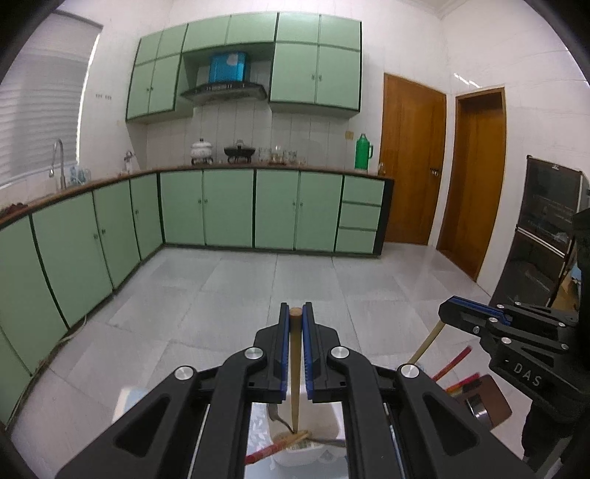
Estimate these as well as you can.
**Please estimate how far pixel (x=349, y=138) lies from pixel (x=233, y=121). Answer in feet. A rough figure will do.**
4

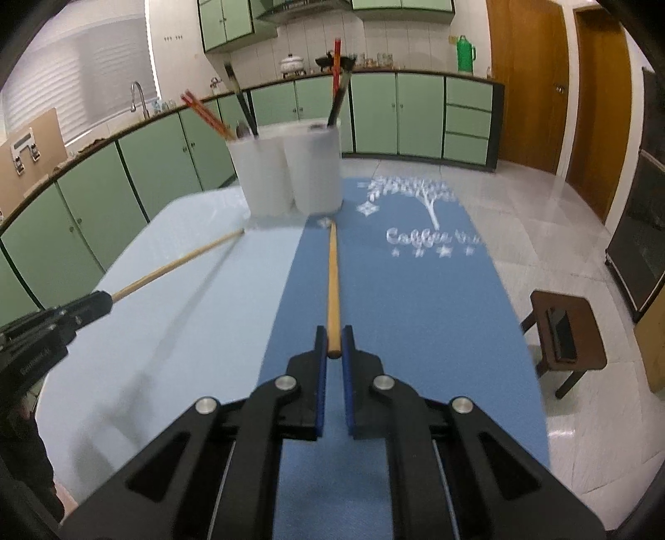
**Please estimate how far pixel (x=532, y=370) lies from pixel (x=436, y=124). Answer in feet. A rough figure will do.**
7

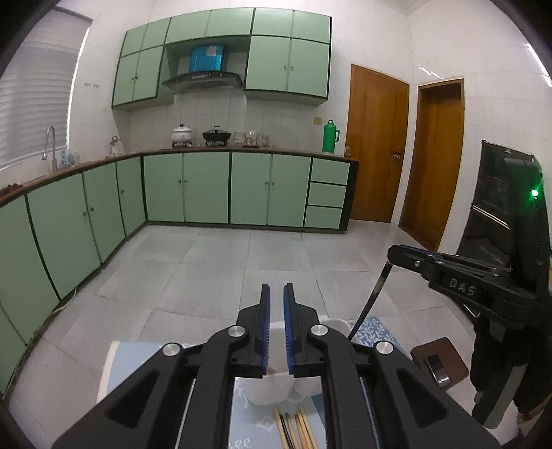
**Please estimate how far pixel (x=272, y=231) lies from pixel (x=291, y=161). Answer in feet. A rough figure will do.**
2

